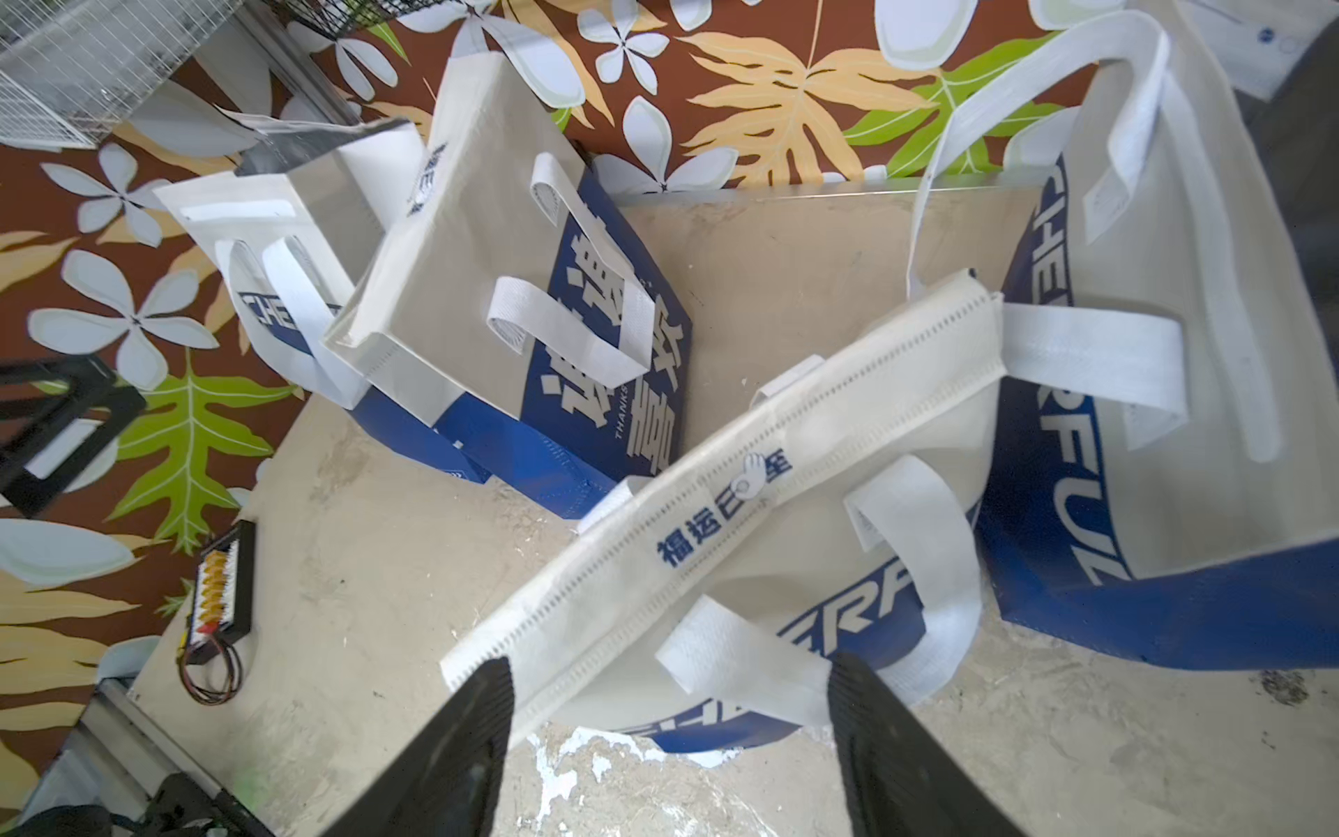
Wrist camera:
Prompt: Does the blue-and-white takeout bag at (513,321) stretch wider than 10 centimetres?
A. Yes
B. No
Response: A. Yes

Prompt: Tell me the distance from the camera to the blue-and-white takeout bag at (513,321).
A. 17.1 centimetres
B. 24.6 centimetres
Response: B. 24.6 centimetres

